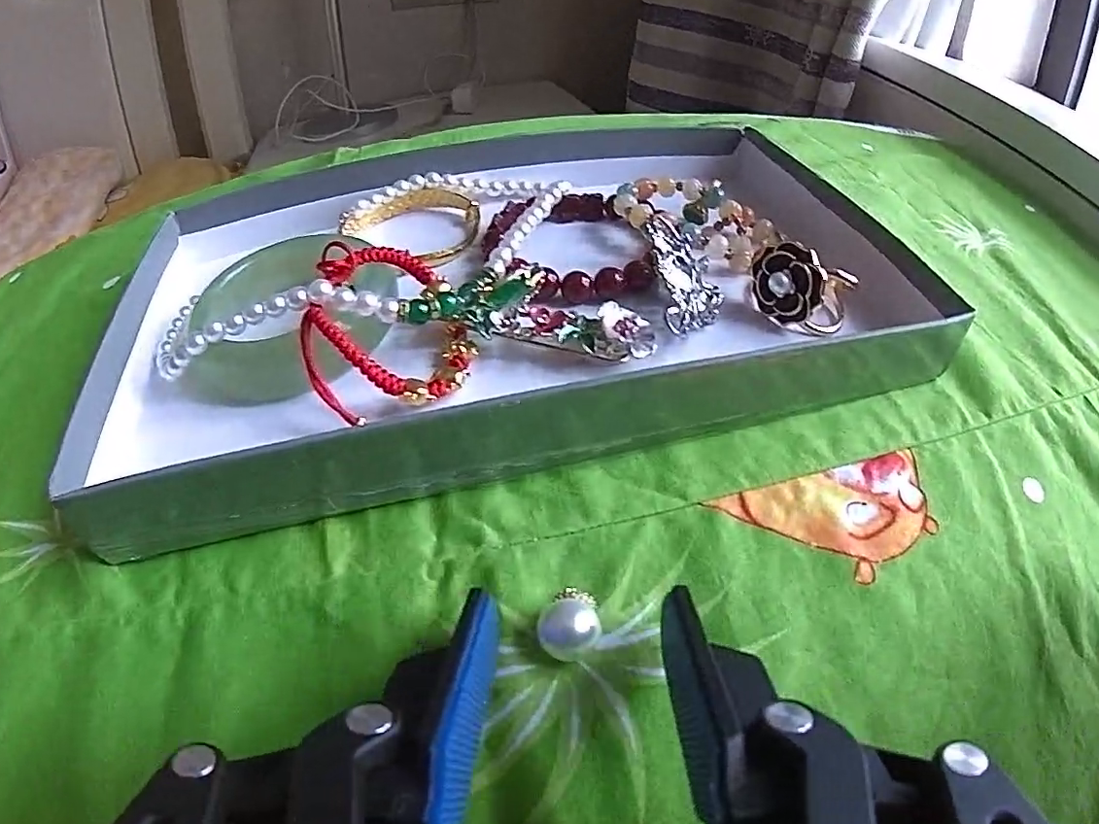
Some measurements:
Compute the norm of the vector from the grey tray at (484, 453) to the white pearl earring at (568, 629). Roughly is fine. Approximately 5cm.
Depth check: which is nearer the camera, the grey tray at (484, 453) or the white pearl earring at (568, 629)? The white pearl earring.
